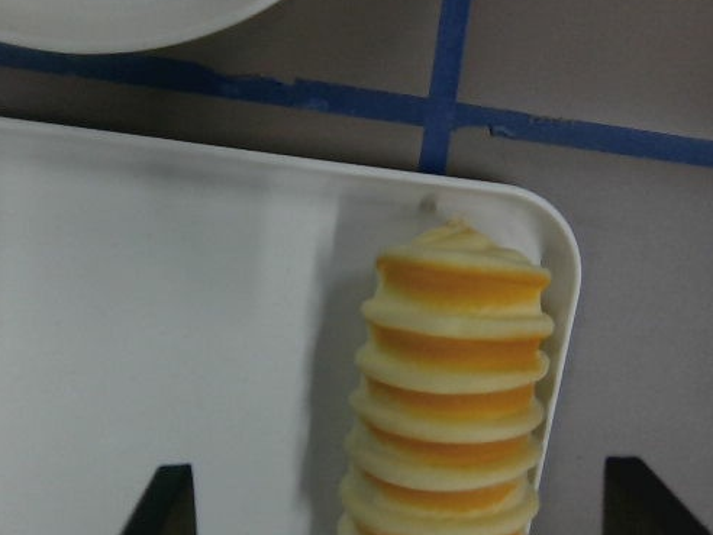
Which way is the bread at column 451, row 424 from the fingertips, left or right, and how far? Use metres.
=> 0.020 metres right.
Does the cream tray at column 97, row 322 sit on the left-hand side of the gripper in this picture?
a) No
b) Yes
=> b)
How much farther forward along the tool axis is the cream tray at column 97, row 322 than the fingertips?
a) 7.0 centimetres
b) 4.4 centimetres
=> a)
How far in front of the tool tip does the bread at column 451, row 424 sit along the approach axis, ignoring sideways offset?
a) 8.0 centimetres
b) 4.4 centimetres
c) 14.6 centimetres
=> b)
